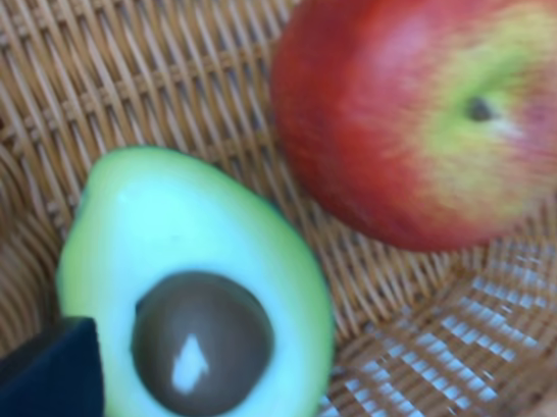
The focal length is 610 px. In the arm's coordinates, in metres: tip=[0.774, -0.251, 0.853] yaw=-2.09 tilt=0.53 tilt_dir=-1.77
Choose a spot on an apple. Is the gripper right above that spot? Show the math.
Apple: at (439, 95)
Going straight down, the gripper lands at: (277, 291)
Error right in the picture ≈ 0.026 m
Error up in the picture ≈ 0.047 m
Picture right, in the arm's axes = (cos(yaw), sin(yaw)) = (cos(-2.09), sin(-2.09)) = (-0.496, -0.868)
Picture up, in the arm's axes = (-sin(yaw), cos(yaw)) = (0.868, -0.496)
Move = error right × picture right + error up × picture up = 0.026 × (-0.496, -0.868) + 0.047 × (0.868, -0.496) = (0.028, -0.046) m
Target = tip + move = (0.774, -0.251) + (0.028, -0.046) = (0.802, -0.297) m
Distance to move = √(0.028² + (-0.046)²) = 0.054 m
Lined up (within 0.02 m)? 0.054 ≥ 0.02, so no
